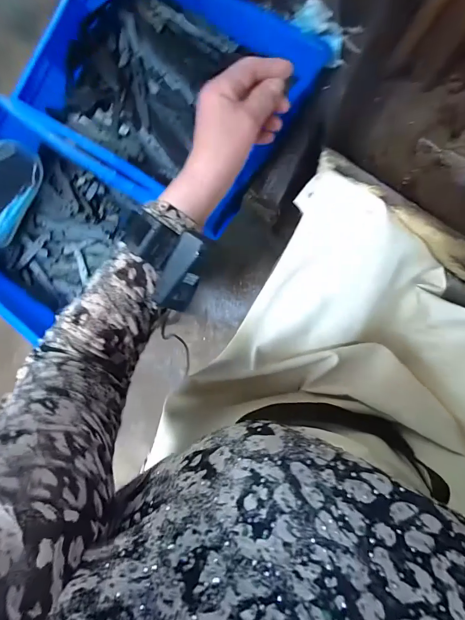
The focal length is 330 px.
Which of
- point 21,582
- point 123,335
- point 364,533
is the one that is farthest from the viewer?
point 123,335

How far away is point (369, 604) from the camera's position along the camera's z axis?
17.3cm

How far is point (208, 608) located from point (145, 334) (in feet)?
0.696

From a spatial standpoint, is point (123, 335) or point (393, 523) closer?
point (393, 523)

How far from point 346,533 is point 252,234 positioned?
43.47 inches

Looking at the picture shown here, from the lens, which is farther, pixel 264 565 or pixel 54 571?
pixel 264 565

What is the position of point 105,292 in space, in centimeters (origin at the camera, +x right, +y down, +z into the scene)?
(-11.1, -1.6, 28.5)

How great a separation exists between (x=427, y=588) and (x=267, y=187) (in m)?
1.117

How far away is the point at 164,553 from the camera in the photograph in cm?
16.1

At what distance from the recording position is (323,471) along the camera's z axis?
0.673ft

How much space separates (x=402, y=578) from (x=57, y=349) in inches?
10.76

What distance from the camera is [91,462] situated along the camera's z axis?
0.668 ft

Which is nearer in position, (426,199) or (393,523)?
(393,523)

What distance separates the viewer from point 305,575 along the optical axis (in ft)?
0.567

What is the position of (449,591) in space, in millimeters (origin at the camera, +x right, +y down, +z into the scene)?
(112, 146, 187)

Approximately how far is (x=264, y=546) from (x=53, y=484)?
11.4 cm

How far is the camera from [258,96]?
292mm

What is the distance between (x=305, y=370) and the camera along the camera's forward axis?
1.289ft

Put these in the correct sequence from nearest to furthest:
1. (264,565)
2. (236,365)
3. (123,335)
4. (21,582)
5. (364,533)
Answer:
1. (21,582)
2. (264,565)
3. (364,533)
4. (123,335)
5. (236,365)

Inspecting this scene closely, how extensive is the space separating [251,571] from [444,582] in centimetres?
10.6

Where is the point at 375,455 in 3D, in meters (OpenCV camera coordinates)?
(0.139, 0.141, 0.341)

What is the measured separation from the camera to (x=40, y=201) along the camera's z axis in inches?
24.59

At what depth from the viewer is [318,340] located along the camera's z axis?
397mm
